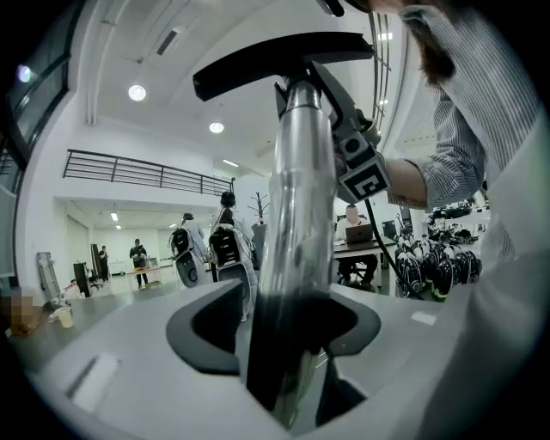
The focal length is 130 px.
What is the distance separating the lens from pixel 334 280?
2046 millimetres

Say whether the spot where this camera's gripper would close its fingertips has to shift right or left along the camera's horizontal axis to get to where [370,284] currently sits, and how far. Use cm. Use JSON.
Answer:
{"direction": "right", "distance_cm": 138.8}

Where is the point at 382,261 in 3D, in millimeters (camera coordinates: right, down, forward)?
(2031, 828, 1922)

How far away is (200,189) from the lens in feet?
15.06

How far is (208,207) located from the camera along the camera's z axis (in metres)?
4.75

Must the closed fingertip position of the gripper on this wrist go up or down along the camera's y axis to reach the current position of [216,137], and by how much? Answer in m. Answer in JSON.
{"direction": "up", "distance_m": 3.678}

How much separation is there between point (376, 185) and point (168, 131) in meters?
6.43

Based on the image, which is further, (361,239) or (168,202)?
(168,202)

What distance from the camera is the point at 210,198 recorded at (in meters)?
4.89

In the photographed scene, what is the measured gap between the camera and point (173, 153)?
381.3cm

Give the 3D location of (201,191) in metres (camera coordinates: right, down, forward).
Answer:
(-2.824, -1.026, 4.610)

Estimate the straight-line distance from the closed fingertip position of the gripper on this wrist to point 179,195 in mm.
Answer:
4942

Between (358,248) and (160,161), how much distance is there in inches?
222.99

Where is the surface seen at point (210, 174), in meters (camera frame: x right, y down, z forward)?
(-2.832, -1.933, 5.242)

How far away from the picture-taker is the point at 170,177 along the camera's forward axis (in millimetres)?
3642

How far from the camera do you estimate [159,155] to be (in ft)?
10.94

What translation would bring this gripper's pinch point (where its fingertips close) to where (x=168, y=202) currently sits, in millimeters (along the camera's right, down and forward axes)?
(-3340, -532, 3317)

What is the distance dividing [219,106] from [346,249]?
5.80m

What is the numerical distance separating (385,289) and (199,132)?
7218 millimetres

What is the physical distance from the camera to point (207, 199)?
4748 mm

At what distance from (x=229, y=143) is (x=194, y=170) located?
2275mm

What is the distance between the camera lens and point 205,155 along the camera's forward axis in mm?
5177

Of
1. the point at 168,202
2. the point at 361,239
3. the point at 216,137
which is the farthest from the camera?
the point at 216,137

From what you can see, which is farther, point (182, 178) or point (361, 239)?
point (182, 178)

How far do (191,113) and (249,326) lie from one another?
6248mm

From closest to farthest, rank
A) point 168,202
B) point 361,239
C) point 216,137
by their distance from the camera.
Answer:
point 361,239 → point 168,202 → point 216,137

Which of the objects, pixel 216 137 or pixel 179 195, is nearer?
pixel 179 195
